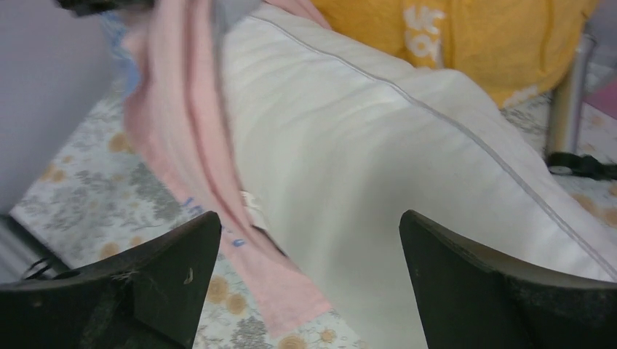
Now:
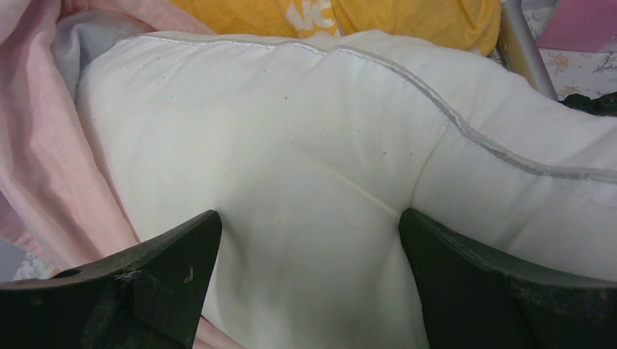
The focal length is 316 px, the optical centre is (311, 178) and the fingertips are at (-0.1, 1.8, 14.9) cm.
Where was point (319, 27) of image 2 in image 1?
[426, 31]
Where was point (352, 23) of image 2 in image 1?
[452, 38]
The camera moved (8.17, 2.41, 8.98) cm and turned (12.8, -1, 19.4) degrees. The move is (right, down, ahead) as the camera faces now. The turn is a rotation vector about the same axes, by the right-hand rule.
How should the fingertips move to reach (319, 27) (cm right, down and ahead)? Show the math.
Same point in image 1: (426, 31)
Lens distortion: small
With the camera's turn undone = (426, 31) rotated by (-12.8, 1, -19.4) degrees = (382, 81)
Shift in x = 382 - 319 = 63 px
Pixels from centre = 382 - 311 = 71 px
Depth = (focal length * move right - pixels from centre * move ahead) / shift = (316 * 8.17 - 71 * 8.98) / 63 = (2581.72 - 637.58) / 63 = 1944.14 / 63 = 30.9 cm
Right of the camera = (x - centre x) * depth / focal length = (319 - 311) * 30.9 / 316 = 0.8 cm
Down from the camera = (y - centre y) * depth / focal length = (27 - 178) * 30.9 / 316 = -14.8 cm
Offset = (right, down, depth) - fingertips = (0.8, -14.8, 30.9) - (-0.1, 1.8, 14.9) = (0.9, -16.6, 16.0) cm
Between the fingers? no
